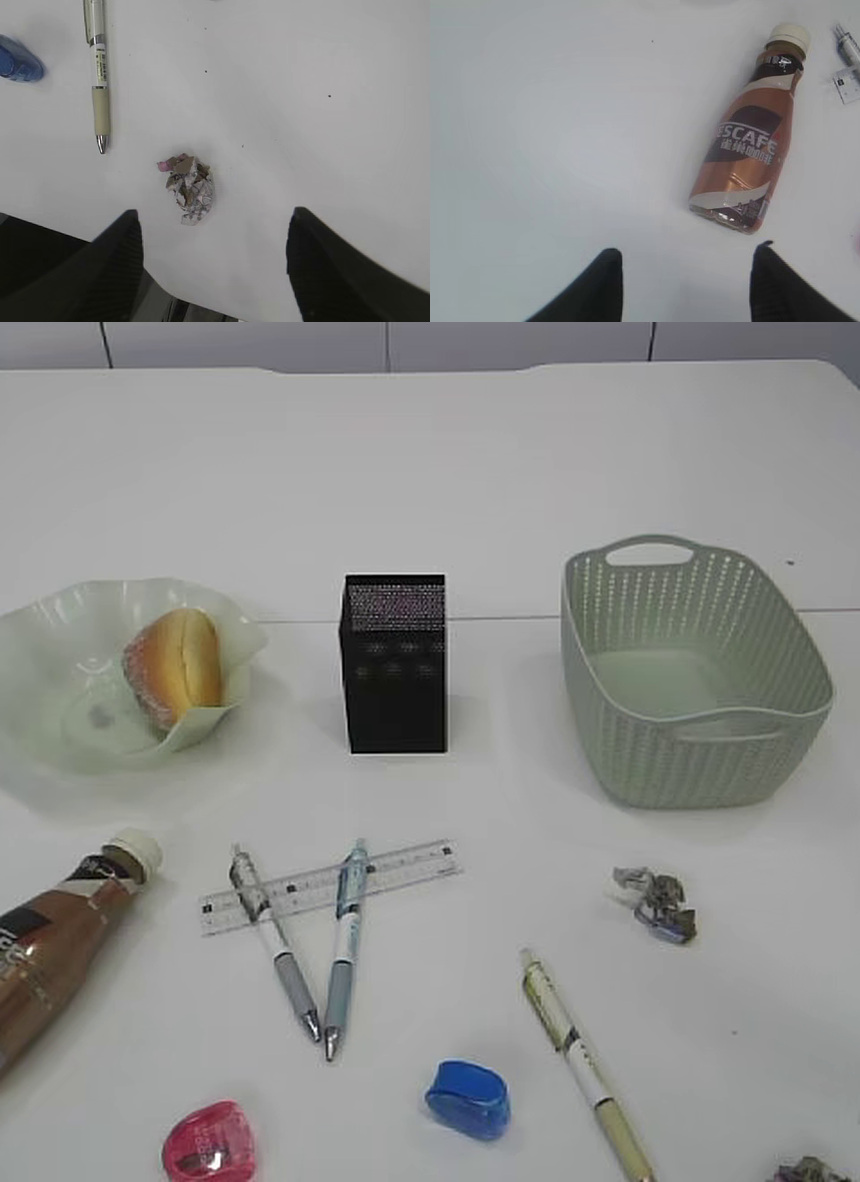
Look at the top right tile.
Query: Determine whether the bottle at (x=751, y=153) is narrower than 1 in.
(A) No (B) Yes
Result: A
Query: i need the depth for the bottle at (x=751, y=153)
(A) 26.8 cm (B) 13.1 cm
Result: A
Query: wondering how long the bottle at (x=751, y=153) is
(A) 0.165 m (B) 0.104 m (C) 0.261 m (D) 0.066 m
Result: A
